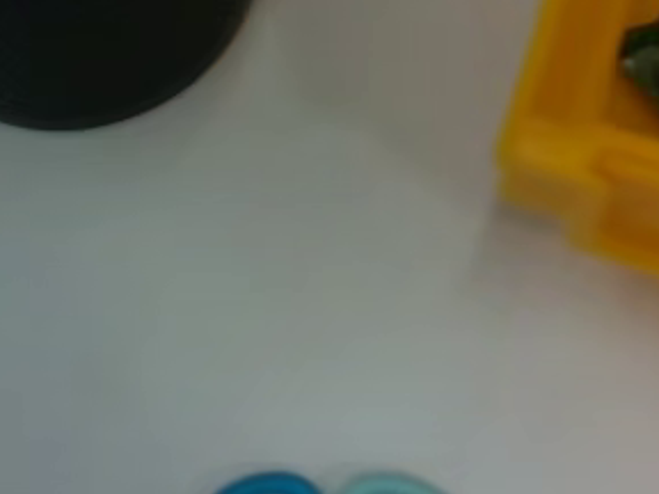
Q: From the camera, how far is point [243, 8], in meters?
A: 0.27 meters
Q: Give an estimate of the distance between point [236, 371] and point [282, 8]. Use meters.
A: 0.07 meters
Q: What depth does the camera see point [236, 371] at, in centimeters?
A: 26 centimeters
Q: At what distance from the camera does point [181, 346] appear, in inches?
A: 10 inches
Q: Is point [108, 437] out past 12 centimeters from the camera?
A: yes
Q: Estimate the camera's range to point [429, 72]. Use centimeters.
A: 27 centimeters
